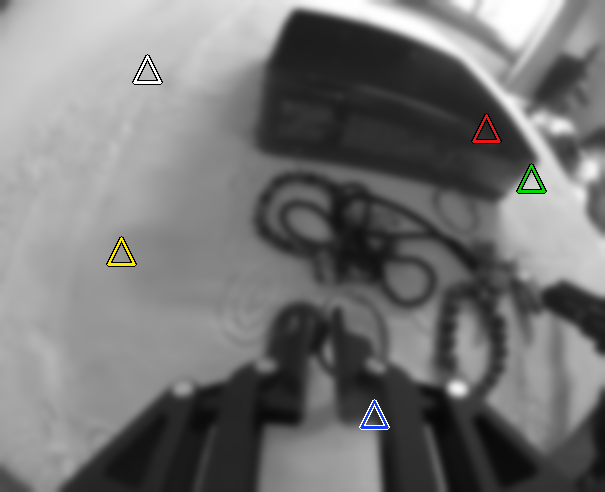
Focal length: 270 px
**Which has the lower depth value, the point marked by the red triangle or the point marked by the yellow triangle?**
the point marked by the yellow triangle

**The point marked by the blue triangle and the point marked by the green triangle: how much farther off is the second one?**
208 millimeters

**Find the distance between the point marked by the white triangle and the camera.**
242 millimeters

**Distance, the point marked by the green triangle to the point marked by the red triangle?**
124 millimeters

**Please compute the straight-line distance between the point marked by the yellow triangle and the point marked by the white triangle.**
266 millimeters

